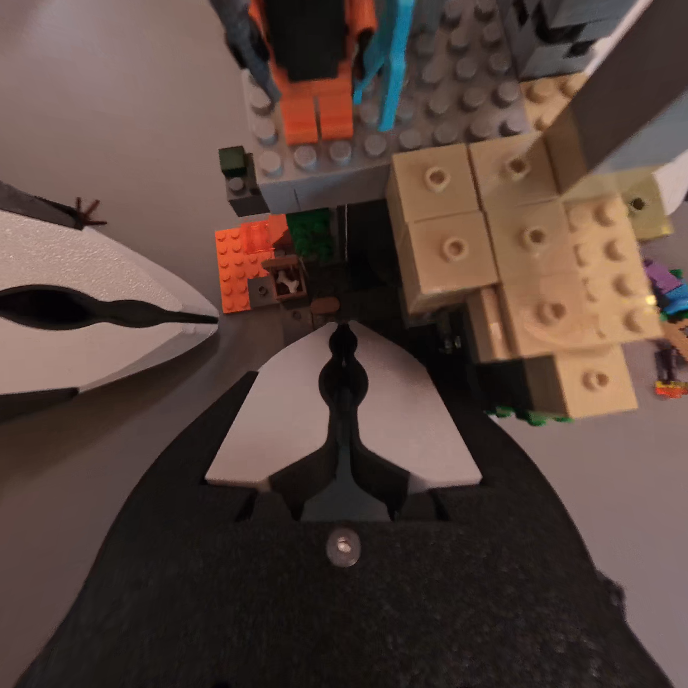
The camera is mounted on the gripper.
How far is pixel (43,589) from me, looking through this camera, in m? 0.145 meters
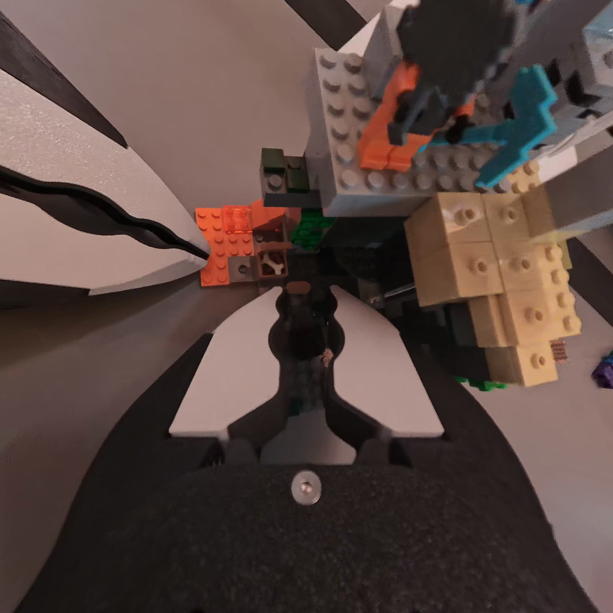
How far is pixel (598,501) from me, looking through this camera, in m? 0.198 meters
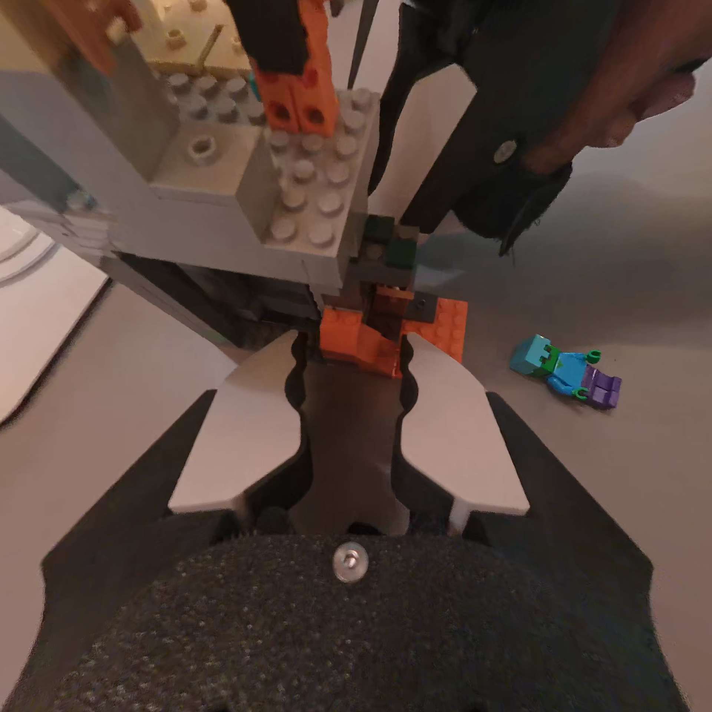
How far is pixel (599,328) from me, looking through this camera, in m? 0.152 meters
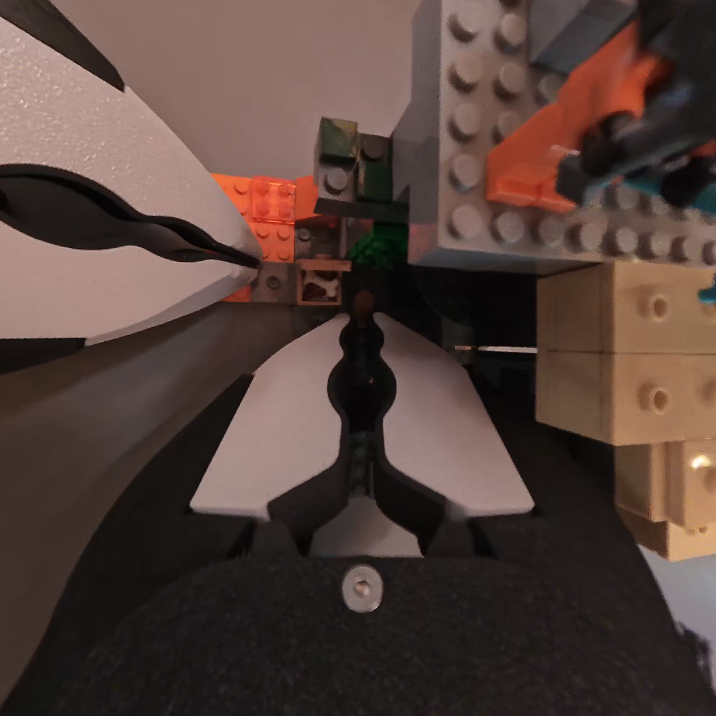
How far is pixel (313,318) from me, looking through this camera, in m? 0.146 meters
